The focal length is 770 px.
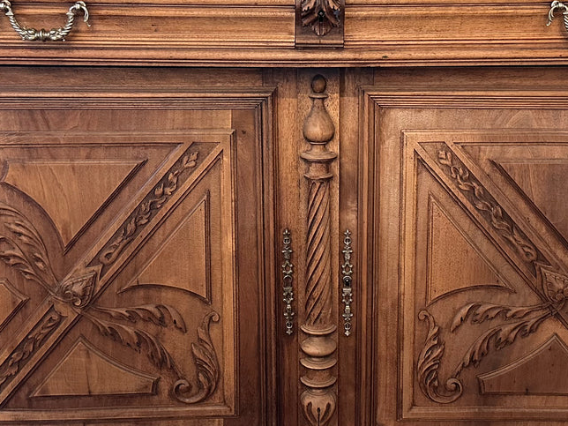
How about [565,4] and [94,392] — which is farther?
[94,392]

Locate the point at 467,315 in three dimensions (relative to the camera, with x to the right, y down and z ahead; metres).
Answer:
(0.33, 0.18, 1.41)

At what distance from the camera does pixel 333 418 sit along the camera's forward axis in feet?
4.76

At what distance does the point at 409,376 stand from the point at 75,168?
712 millimetres

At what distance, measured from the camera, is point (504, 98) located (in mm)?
1258

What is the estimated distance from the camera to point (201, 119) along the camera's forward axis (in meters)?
1.29

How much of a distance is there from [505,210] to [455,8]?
37 cm

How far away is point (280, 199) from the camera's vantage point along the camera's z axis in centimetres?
134

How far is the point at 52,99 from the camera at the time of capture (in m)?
1.28

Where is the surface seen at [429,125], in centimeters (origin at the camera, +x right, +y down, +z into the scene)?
(25, -15, 129)

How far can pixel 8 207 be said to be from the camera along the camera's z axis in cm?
136

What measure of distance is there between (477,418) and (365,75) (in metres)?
0.69

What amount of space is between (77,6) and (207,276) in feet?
1.71

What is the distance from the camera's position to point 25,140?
4.32 ft

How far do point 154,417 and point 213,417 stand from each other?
11 centimetres

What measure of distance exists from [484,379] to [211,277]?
0.54 metres

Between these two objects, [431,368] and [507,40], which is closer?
[507,40]

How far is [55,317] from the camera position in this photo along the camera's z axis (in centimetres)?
143

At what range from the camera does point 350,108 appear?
127 cm

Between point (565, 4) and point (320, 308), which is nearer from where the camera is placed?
point (565, 4)

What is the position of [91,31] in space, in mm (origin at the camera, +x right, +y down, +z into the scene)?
(-303, -287, 1198)
